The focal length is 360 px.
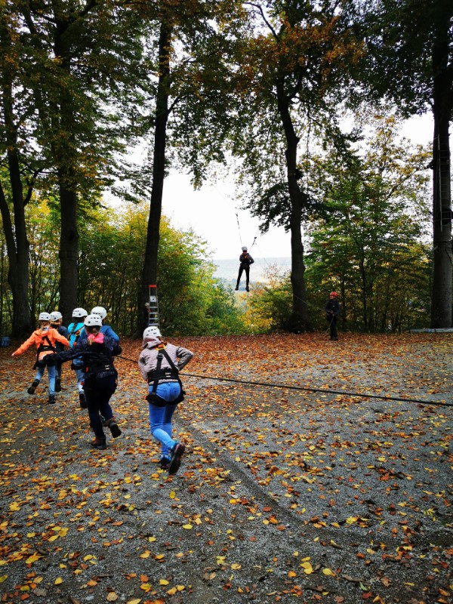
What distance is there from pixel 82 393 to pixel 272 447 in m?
4.43

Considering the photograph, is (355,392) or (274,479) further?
(355,392)

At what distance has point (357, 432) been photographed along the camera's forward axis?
6.20 m

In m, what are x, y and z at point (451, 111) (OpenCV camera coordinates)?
(10.14, -8.61, 16.38)

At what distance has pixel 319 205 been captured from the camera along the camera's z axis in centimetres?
1945

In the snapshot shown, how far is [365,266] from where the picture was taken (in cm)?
2144

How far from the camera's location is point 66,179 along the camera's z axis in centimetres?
1317

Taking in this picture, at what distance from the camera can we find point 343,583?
10.2 ft

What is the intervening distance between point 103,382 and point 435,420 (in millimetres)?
5800

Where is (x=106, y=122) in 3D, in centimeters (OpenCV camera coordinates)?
(-573, -854, 1727)

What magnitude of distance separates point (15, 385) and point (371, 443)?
9.90 m

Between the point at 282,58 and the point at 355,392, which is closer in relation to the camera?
the point at 355,392

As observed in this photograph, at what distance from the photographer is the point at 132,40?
1578 centimetres

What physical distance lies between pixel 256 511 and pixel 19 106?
1415 cm

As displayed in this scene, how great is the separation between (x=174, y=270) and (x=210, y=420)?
80.0ft

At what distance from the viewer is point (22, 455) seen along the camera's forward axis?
5.97 m

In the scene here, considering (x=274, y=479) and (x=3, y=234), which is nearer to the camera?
(x=274, y=479)

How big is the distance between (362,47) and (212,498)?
17230mm

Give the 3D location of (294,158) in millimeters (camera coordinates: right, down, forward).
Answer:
(3613, -7651, 19391)

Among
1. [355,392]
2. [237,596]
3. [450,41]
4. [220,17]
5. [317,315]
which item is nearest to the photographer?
[237,596]

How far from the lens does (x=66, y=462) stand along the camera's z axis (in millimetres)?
5617

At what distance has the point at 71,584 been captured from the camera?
315 cm

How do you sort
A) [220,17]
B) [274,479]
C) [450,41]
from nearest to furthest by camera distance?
[274,479] → [450,41] → [220,17]
